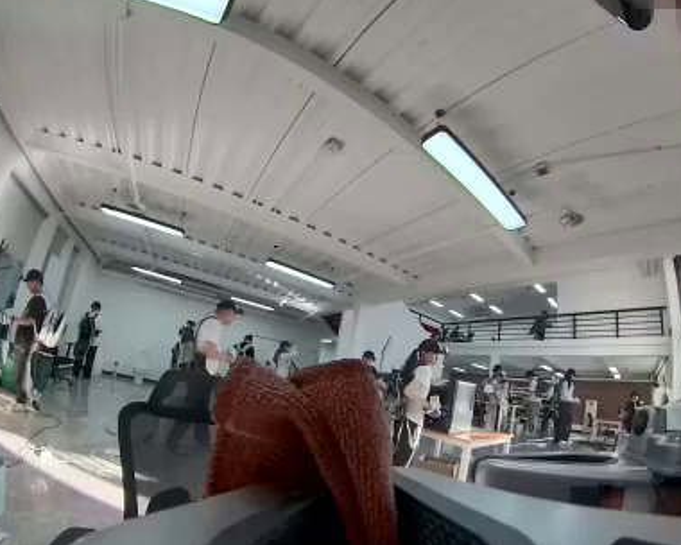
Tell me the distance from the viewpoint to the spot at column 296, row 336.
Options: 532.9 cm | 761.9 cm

532.9 cm

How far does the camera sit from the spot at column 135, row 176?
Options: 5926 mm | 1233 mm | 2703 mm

2703 mm

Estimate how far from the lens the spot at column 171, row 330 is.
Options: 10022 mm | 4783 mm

4783 mm

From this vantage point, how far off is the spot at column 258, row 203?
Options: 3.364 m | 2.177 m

3.364 m

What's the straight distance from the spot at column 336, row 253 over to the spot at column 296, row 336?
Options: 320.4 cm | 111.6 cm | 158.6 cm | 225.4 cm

225.4 cm

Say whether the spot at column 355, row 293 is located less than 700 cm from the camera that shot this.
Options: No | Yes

Yes

